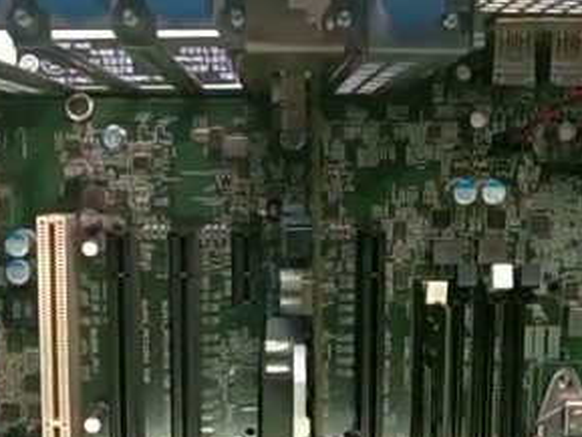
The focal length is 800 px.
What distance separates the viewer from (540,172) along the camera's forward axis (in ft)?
0.87

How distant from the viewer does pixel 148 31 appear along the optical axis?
152mm

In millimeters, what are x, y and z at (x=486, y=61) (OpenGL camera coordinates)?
(62, 50, -252)

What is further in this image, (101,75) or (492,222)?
(492,222)

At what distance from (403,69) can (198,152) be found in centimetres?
9.6

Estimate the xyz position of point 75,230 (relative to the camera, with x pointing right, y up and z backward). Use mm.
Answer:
(-70, -4, -258)

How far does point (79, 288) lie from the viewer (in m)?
0.26

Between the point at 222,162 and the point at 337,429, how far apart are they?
98 millimetres

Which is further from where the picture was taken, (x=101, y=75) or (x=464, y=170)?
(x=464, y=170)

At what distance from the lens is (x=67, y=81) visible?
0.767 ft

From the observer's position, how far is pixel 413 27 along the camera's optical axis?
15.2 centimetres

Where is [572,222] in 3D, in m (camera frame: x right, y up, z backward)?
(0.094, -0.001, -0.265)

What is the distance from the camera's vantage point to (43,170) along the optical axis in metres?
0.26

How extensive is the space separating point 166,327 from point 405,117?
0.347ft

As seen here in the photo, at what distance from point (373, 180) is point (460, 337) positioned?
0.06 m

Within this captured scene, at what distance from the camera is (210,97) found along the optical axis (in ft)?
0.86

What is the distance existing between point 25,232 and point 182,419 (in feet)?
0.27

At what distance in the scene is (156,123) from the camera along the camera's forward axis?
261mm

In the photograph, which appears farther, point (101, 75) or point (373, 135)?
point (373, 135)

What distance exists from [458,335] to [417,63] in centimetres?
12.1

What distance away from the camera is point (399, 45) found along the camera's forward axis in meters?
0.15
